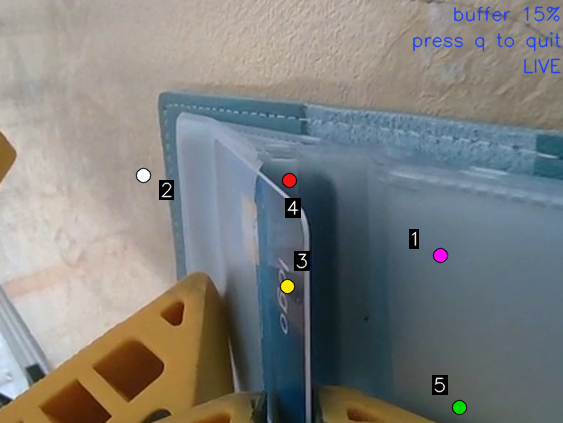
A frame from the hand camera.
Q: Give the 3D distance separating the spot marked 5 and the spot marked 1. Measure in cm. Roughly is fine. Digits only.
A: 2
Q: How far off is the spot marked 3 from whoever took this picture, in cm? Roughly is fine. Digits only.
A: 9
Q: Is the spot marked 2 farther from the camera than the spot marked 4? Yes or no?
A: Yes
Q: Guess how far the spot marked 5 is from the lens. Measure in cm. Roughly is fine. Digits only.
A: 8
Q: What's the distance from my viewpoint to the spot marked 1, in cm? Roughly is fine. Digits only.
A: 8
